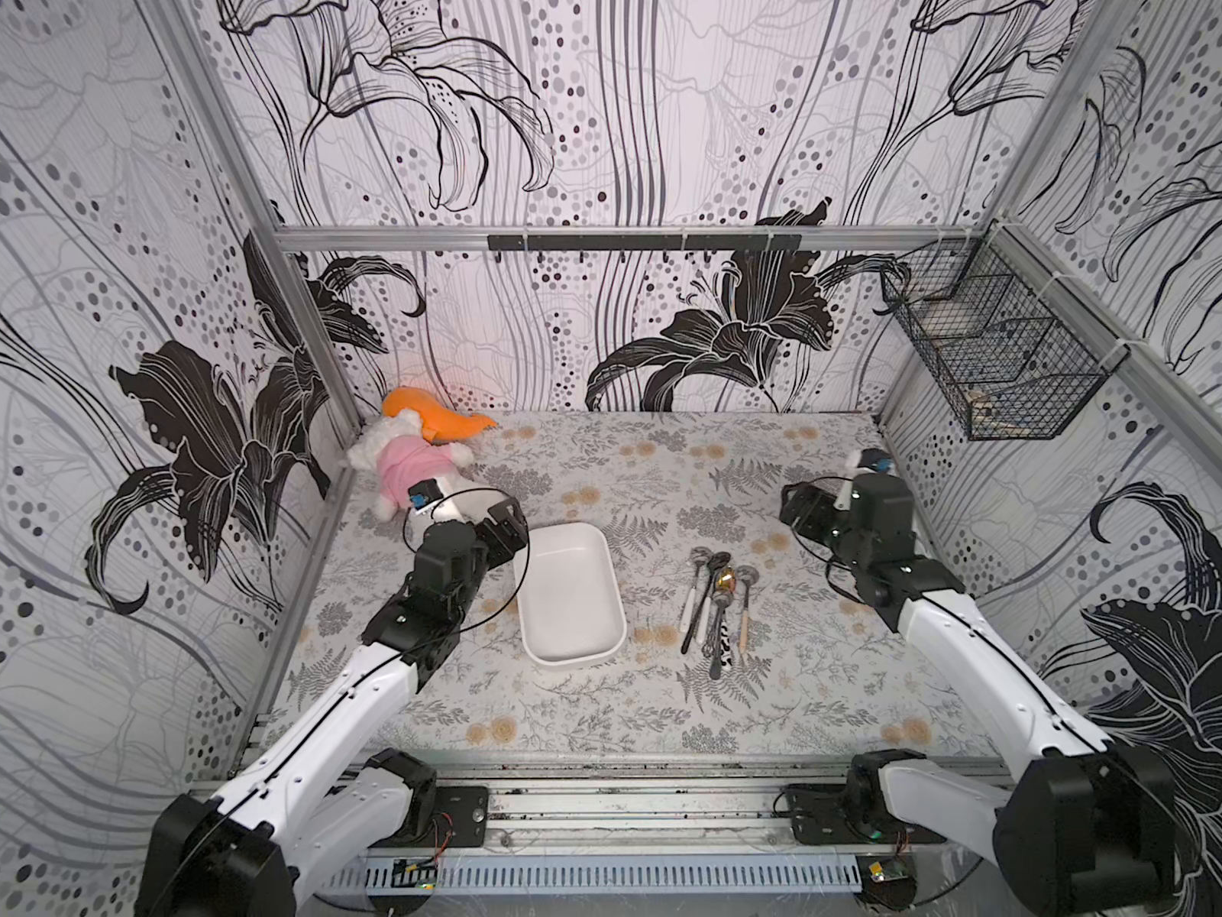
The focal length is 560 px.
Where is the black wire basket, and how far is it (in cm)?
(1004, 341), 90.0 cm
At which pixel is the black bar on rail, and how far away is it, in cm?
(519, 242), 92.7 cm
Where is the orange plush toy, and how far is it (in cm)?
(438, 421), 117.4 cm
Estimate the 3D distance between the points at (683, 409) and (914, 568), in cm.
72.7
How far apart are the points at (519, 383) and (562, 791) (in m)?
0.779
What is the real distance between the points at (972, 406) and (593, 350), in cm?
66.8
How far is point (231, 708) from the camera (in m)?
0.875
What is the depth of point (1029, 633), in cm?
86.8
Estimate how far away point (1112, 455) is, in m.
0.737
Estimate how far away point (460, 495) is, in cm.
68.3
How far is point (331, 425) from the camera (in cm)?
119.4
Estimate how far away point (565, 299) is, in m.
1.052
